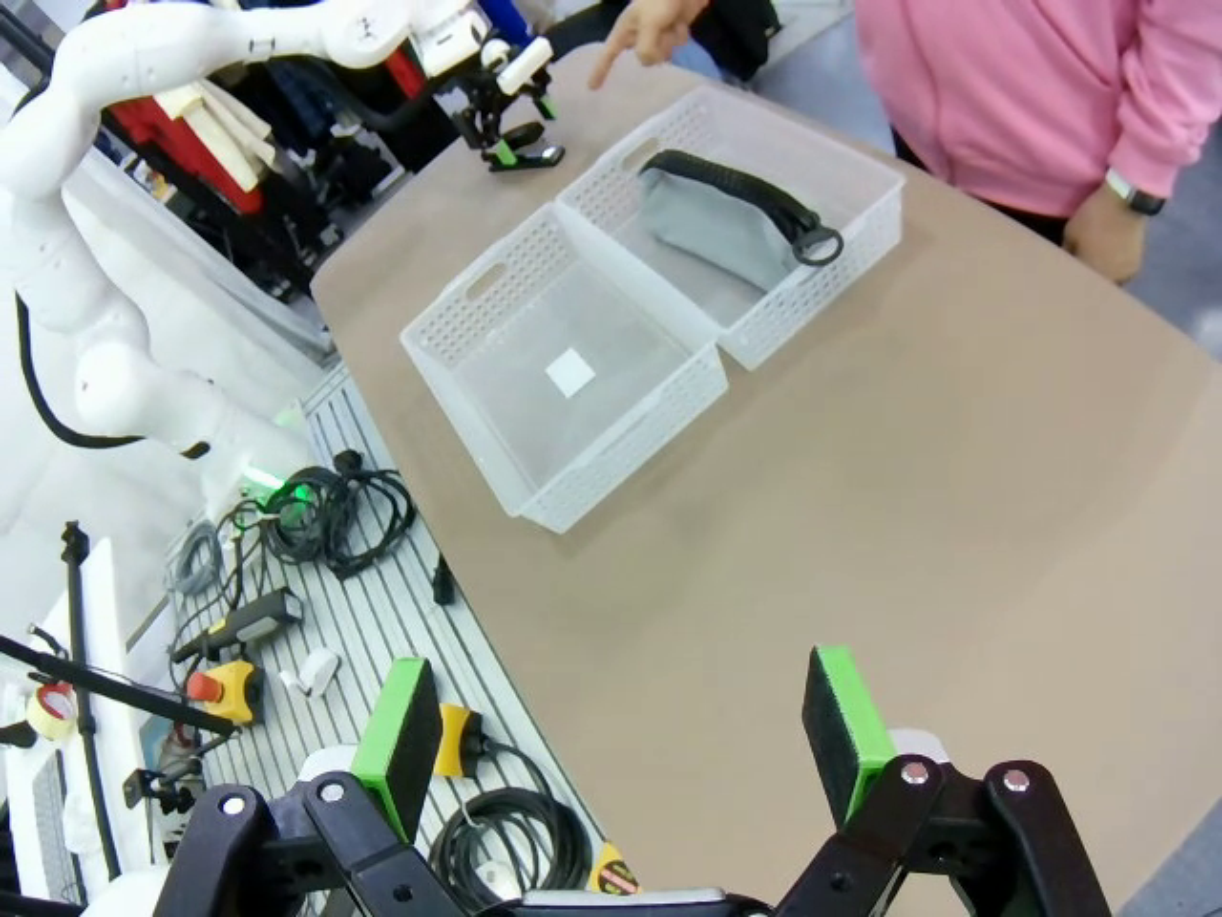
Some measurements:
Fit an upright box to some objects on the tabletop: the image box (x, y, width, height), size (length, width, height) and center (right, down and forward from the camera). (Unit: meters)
1. white plastic basket: [401, 204, 326, 329]; [0.302, 0.226, 0.074]; [-0.054, -0.098, 0.638] m

